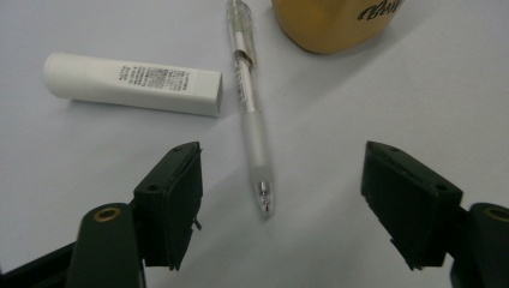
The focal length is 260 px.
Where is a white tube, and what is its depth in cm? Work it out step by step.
Pixel: (131, 84)
Edges: (129, 105), (135, 62)
Span in the image = √((135 - 129)² + (105 - 62)²) = 43 px
Actual span ≈ 2.3 cm
Distance from the camera = focal length · actual span / span in the image = 260 · 2.3 / 43 = 13.9 cm
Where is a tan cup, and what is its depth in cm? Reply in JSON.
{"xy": [335, 23], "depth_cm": 14.2}
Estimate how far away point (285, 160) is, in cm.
14.4
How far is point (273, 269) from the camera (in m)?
0.12
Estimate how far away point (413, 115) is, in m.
0.16
